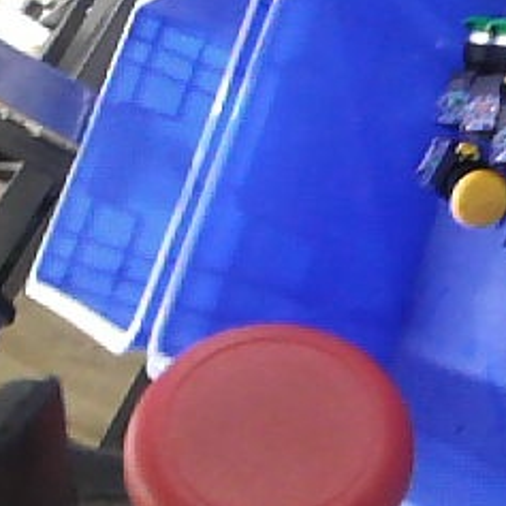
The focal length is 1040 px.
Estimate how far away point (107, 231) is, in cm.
106.1
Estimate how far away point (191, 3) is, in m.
1.000
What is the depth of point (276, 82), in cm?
66.8
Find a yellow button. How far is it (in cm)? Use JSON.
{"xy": [479, 203], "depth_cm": 63.4}
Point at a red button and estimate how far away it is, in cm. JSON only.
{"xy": [270, 447], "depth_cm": 14.3}
